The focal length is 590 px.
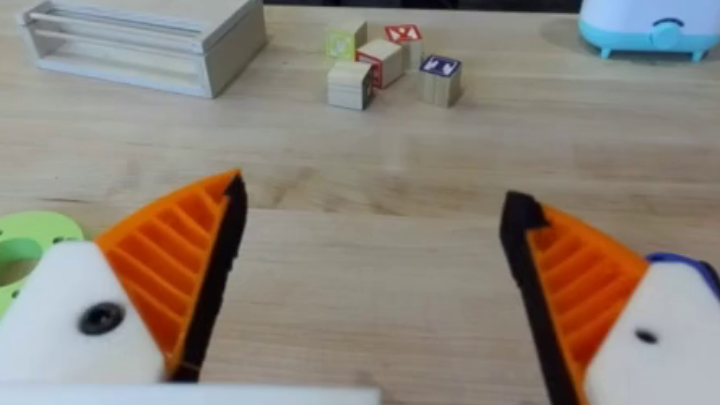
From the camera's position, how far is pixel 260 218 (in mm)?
403

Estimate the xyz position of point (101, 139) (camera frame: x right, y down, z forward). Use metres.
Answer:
(-0.203, -0.050, 0.468)

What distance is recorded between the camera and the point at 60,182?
0.431m

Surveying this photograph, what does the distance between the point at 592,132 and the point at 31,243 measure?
1.325ft

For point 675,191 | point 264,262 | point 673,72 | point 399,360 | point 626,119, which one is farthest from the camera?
point 673,72

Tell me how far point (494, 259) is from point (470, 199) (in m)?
0.055

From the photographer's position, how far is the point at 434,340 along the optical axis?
33.3 cm

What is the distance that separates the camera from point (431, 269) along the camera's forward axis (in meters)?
0.369

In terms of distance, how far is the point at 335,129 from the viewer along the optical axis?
0.474 metres

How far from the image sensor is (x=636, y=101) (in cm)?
49.8

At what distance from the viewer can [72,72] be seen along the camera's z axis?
0.538 m

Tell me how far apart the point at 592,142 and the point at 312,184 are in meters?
0.219

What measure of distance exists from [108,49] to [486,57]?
34.8cm

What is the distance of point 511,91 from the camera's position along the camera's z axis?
51.1cm

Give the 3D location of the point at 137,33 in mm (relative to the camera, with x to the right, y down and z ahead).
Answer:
(-195, -148, 514)

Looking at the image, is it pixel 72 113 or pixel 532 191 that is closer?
pixel 532 191

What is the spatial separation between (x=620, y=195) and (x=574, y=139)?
6.6cm

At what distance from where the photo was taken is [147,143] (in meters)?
0.462

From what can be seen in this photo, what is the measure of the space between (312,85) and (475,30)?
7.47 inches

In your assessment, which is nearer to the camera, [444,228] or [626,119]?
[444,228]

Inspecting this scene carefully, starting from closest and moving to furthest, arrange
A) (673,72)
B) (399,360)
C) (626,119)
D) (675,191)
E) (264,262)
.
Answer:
(399,360) < (264,262) < (675,191) < (626,119) < (673,72)

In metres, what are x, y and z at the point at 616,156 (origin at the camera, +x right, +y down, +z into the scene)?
(0.193, -0.034, 0.444)

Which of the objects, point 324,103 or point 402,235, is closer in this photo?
point 402,235
